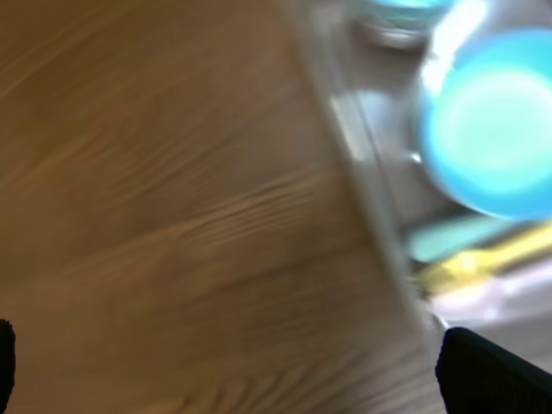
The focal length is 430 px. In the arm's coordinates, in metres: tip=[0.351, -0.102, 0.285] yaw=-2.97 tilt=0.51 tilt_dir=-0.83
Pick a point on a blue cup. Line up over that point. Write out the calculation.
Blue cup: pixel (531, 139)
Spot straight below the gripper: (326, 219)
Offset right in the image: about 0.145 m
Offset up in the image: about 0.066 m
Image right, in the arm's axes = (cos(yaw), sin(yaw)) = (cos(-2.97), sin(-2.97)) = (-0.985, -0.171)
Image up, in the arm's axes = (-sin(yaw), cos(yaw)) = (0.171, -0.985)
Move = offset right * image right + offset up * image up = 0.145 * (-0.985, -0.171) + 0.066 * (0.171, -0.985) = (-0.132, -0.090) m
New position = tip + move = (0.351, -0.102) + (-0.132, -0.090) = (0.219, -0.192) m
Length of the move = sqrt((-0.132)^2 + (-0.090)^2) = 0.160 m
Already lined up (within 0.02 m)? 0.160 >= 0.02, so no
